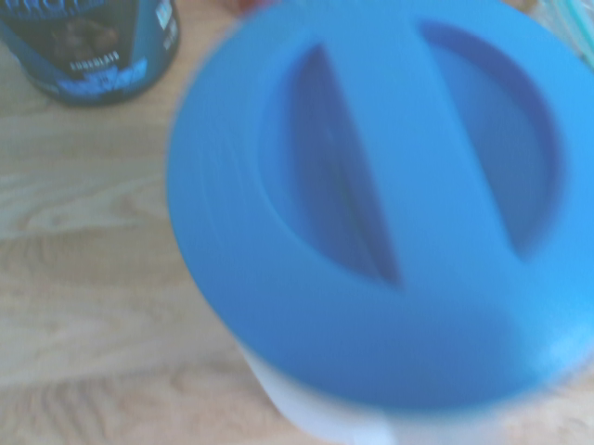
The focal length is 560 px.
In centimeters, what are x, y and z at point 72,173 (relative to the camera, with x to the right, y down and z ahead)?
(-17.5, -3.4, 44.2)

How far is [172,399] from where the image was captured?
1.230ft

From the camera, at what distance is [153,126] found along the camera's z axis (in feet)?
1.508

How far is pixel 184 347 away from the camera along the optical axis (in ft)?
1.275

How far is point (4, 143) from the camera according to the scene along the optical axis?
0.450 metres

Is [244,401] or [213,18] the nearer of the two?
[244,401]

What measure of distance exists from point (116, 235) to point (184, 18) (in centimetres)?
21.0

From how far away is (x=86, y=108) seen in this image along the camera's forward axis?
0.465m

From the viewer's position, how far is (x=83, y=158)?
1.468 feet

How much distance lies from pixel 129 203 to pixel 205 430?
0.580 feet

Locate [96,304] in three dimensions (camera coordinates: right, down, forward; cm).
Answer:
(-14.3, 6.2, 40.0)

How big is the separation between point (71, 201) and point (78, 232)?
1.05 inches

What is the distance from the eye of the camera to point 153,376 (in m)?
0.381

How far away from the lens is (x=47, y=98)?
468mm

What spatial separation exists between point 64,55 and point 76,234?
0.130m

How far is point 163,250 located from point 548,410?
0.287 m

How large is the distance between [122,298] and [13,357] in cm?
8.0

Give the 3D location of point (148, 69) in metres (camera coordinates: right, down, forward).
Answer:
(-0.120, -0.119, 0.455)

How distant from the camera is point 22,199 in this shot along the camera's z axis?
0.431 meters
